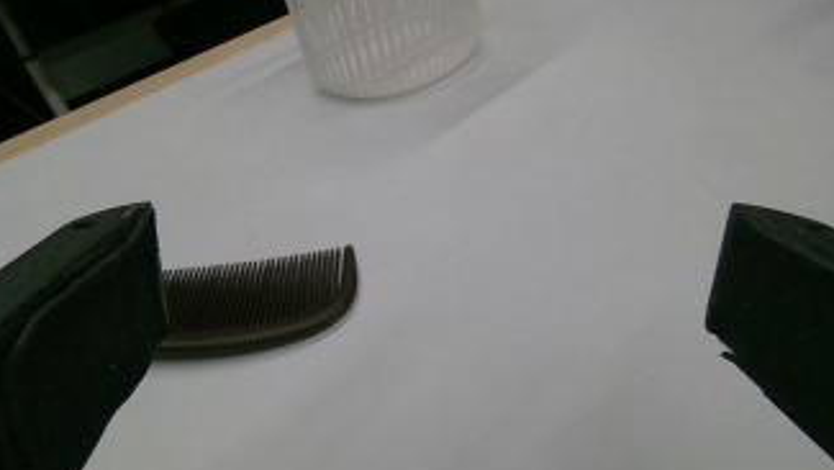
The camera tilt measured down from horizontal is 40°.
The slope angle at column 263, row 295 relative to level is 3°.
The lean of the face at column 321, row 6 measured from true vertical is 8°.
